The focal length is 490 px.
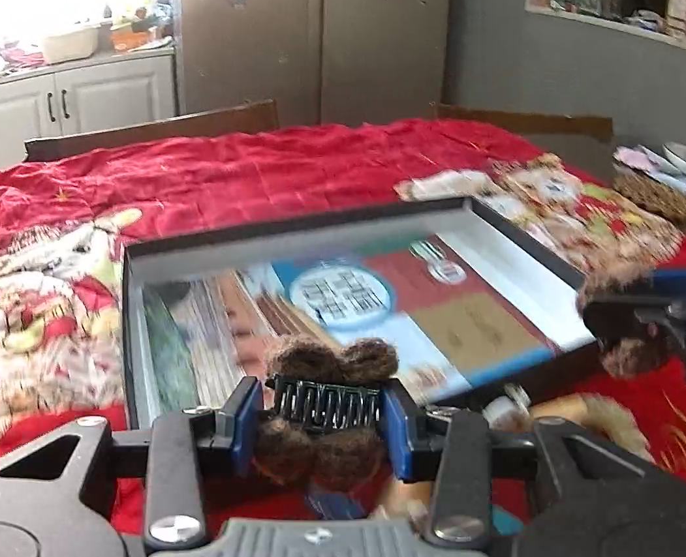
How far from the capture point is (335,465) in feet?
0.45

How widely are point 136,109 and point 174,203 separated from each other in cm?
138.0

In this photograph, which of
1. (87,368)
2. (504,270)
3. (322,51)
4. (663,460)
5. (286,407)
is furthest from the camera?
(322,51)

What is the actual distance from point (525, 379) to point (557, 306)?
0.13m

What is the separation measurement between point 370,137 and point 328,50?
0.90 metres

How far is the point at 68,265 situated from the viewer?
0.39 meters

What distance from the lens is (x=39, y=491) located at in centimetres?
6.0

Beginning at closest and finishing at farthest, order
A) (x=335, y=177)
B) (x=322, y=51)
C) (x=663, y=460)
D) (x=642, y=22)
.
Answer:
(x=663, y=460), (x=335, y=177), (x=642, y=22), (x=322, y=51)

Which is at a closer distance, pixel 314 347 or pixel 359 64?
pixel 314 347

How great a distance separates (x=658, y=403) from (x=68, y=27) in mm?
2027

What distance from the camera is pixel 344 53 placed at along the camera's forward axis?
57.66 inches

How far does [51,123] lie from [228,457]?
73.75 inches

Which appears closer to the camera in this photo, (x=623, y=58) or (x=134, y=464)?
(x=134, y=464)

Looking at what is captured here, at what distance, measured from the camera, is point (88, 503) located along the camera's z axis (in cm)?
6.6

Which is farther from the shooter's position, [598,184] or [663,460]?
[598,184]

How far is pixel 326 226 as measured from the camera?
411 millimetres

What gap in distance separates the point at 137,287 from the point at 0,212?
0.28 m

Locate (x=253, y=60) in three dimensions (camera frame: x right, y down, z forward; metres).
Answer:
(-0.272, -0.674, 1.383)

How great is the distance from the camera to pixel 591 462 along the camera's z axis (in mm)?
80

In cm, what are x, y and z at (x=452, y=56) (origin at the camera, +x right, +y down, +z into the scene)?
(41.4, -82.0, 164.1)

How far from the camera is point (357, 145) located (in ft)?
2.23

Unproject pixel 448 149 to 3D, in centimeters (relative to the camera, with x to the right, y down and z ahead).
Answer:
(15.3, -18.6, 67.8)

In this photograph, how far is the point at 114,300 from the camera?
0.35m
